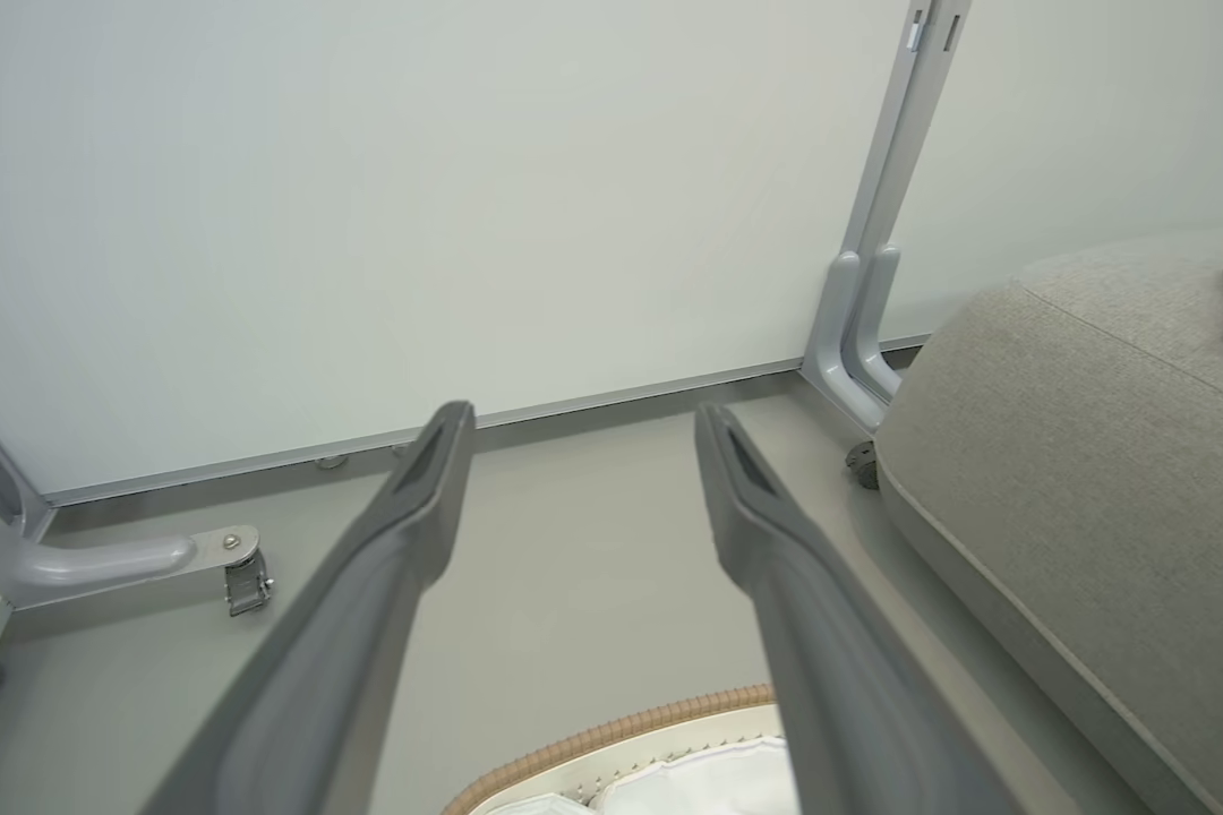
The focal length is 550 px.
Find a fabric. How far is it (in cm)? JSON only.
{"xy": [1084, 439], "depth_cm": 37.4}
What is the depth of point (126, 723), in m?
0.457
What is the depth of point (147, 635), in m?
0.521
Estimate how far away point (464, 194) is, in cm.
51.5
